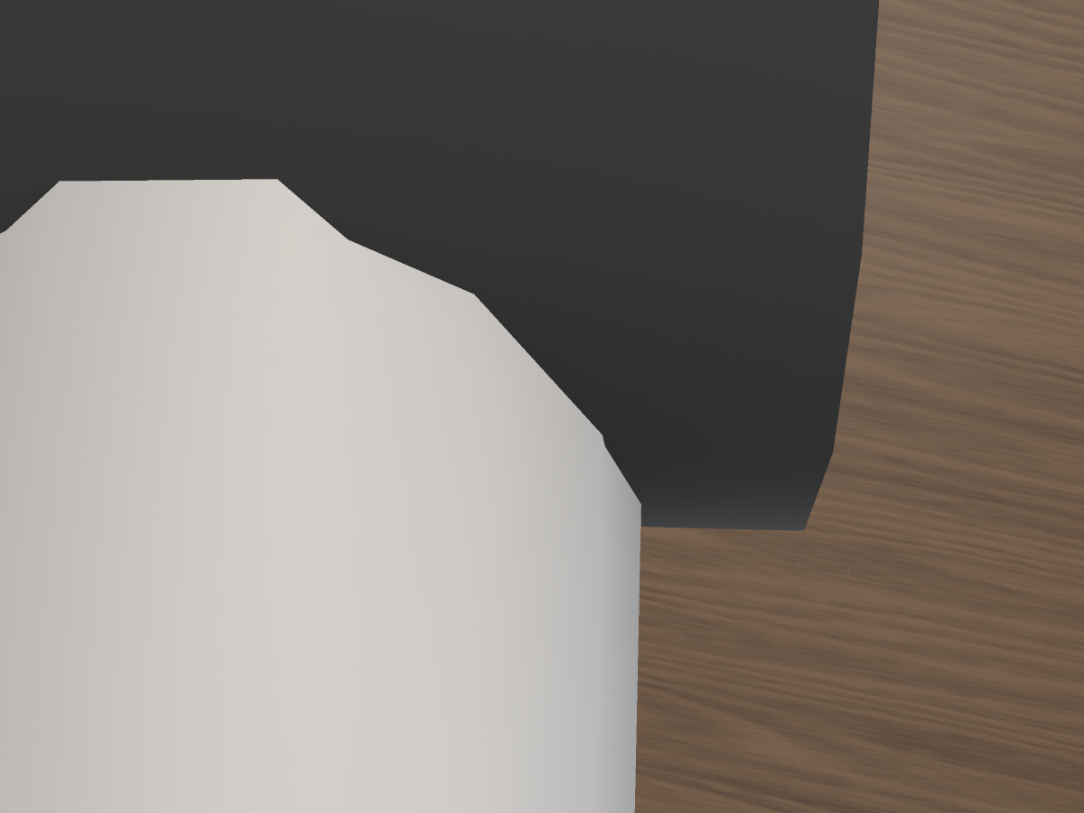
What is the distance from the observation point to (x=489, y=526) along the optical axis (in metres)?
0.205

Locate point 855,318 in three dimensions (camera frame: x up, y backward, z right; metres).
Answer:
(0.051, -1.368, 0.180)

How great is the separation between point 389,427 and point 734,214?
0.035m

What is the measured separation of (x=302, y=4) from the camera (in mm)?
198

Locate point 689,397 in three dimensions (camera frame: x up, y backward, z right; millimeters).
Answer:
(1, -216, 13)

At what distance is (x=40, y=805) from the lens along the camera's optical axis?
0.622 feet

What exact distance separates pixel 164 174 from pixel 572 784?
0.064m

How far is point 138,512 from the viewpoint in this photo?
19.5 cm

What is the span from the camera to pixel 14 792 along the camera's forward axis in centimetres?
19.0

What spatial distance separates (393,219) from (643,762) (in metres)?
1.151

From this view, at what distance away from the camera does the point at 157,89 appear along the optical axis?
0.200m

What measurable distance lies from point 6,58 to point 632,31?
5.2cm

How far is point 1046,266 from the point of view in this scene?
137.3 centimetres

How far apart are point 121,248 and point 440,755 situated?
5.0cm

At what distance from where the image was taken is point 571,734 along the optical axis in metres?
0.210

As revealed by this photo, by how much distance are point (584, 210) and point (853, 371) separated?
1.174m

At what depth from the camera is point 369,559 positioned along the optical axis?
19.9 centimetres

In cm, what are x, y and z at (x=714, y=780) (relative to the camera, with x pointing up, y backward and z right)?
(-20.9, -133.0, 9.7)
